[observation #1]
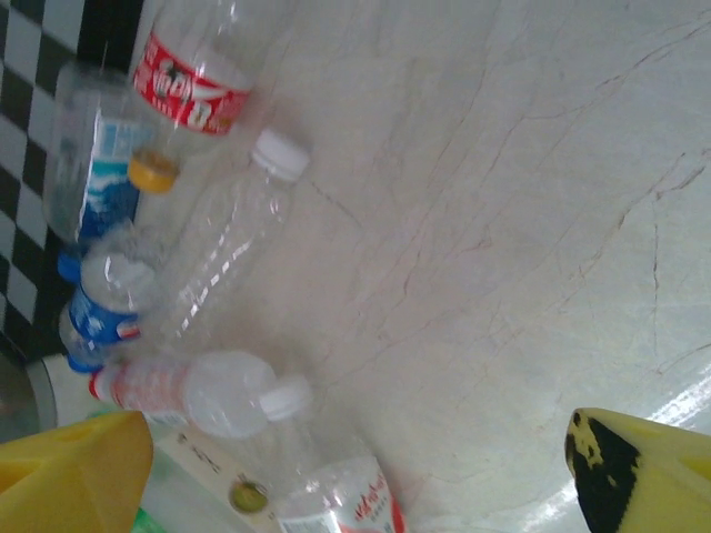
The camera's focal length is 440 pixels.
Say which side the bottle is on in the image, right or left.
Left.
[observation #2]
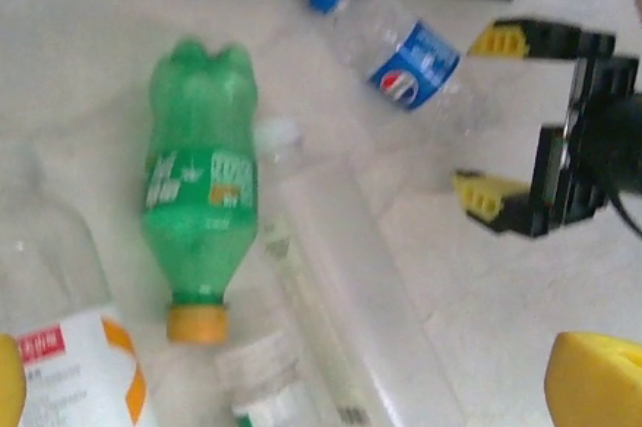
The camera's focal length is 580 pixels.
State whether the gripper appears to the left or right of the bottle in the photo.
Right.
